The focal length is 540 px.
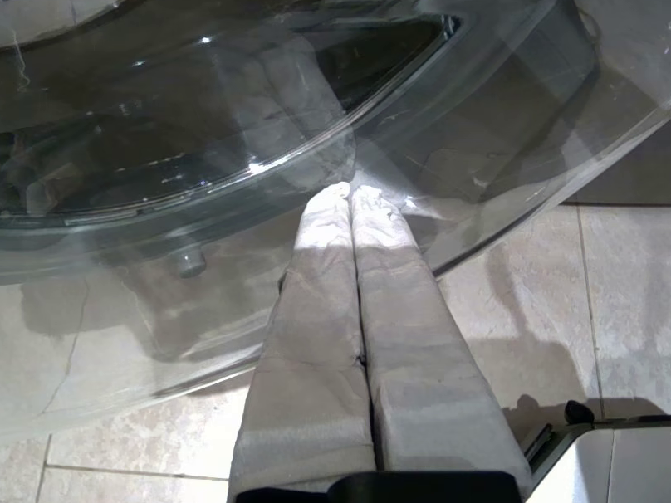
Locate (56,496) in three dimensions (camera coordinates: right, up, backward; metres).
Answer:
(-0.321, -0.283, -0.603)

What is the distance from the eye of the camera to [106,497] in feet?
1.994

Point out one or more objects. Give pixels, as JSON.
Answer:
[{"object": "door glass", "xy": [98, 143]}]

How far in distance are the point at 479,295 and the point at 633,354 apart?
0.206 m

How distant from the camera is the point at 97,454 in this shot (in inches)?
24.57

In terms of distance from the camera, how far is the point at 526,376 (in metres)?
0.704

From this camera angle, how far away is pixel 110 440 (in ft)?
2.070

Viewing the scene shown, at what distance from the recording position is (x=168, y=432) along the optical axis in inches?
25.23

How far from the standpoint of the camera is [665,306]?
0.752m

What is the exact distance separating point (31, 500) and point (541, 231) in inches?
28.80

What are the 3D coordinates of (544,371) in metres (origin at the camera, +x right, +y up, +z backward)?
(0.263, -0.152, -0.708)

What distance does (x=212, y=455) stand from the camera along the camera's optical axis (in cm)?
63.5

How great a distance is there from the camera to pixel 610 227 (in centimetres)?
78.8

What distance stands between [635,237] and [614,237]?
0.098 ft
